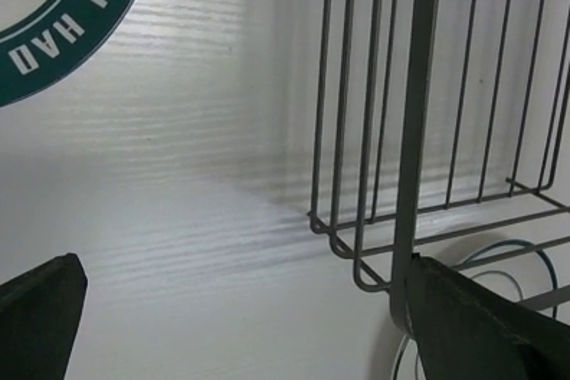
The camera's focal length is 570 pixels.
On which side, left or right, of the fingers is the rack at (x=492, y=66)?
Right for the rack at (x=492, y=66).
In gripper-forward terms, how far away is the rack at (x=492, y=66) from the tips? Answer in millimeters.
Still 218 mm.
